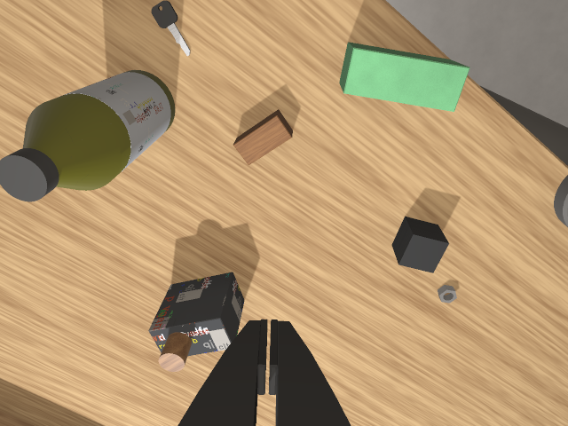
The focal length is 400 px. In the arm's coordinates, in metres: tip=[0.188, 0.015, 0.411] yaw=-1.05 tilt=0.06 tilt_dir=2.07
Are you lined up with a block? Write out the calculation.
Block: pixel (264, 138)
Spot straight below the gripper: (295, 103)
Offset right in the picture ~ -0.029 m
Offset up in the picture ~ -0.030 m
Picture right, in the arm's axes = (cos(yaw), sin(yaw)) = (cos(-1.05), sin(-1.05)) = (0.498, -0.867)
Picture up, in the arm's axes = (-sin(yaw), cos(yaw)) = (0.867, 0.498)
Move = offset right * picture right + offset up * picture up = -0.029 * (0.498, -0.867) + (-0.030) * (0.867, 0.498) = (-0.040, 0.010) m
Goal = tip + move = (0.188, 0.015) + (-0.040, 0.010) = (0.148, 0.025) m
Distance to move = sqrt((-0.040)**2 + 0.010**2) = 0.041 m
Lined up (within 0.02 m)? 0.041 >= 0.02, so no
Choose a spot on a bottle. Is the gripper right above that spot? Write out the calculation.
Bottle: pixel (88, 135)
Spot straight below the gripper: (295, 103)
Offset right in the picture ~ -0.136 m
Offset up in the picture ~ 0.003 m
Picture right, in the arm's axes = (cos(yaw), sin(yaw)) = (cos(-1.05), sin(-1.05)) = (0.498, -0.867)
Picture up, in the arm's axes = (-sin(yaw), cos(yaw)) = (0.867, 0.498)
Move = offset right * picture right + offset up * picture up = -0.136 * (0.498, -0.867) + 0.003 * (0.867, 0.498) = (-0.065, 0.119) m
Goal = tip + move = (0.188, 0.015) + (-0.065, 0.119) = (0.123, 0.134) m
Distance to move = sqrt((-0.065)**2 + 0.119**2) = 0.136 m
Lined up (within 0.02 m)? 0.136 >= 0.02, so no
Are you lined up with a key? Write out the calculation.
Key: pixel (169, 22)
Spot straight below the gripper: (295, 103)
Offset right in the picture ~ -0.122 m
Offset up in the picture ~ 0.067 m
Picture right, in the arm's axes = (cos(yaw), sin(yaw)) = (cos(-1.05), sin(-1.05)) = (0.498, -0.867)
Picture up, in the arm's axes = (-sin(yaw), cos(yaw)) = (0.867, 0.498)
Move = offset right * picture right + offset up * picture up = -0.122 * (0.498, -0.867) + 0.067 * (0.867, 0.498) = (-0.003, 0.139) m
Goal = tip + move = (0.188, 0.015) + (-0.003, 0.139) = (0.185, 0.154) m
Distance to move = sqrt((-0.003)**2 + 0.139**2) = 0.139 m
Lined up (within 0.02 m)? 0.139 >= 0.02, so no
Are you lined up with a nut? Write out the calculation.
Nut: pixel (448, 296)
Spot straight below the gripper: (295, 103)
Offset right in the picture ~ 0.206 m
Offset up in the picture ~ -0.226 m
Picture right, in the arm's axes = (cos(yaw), sin(yaw)) = (cos(-1.05), sin(-1.05)) = (0.498, -0.867)
Picture up, in the arm's axes = (-sin(yaw), cos(yaw)) = (0.867, 0.498)
Move = offset right * picture right + offset up * picture up = 0.206 * (0.498, -0.867) + (-0.226) * (0.867, 0.498) = (-0.093, -0.291) m
Goal = tip + move = (0.188, 0.015) + (-0.093, -0.291) = (0.095, -0.276) m
Distance to move = sqrt((-0.093)**2 + (-0.291)**2) = 0.305 m
Lined up (within 0.02 m)? 0.305 >= 0.02, so no
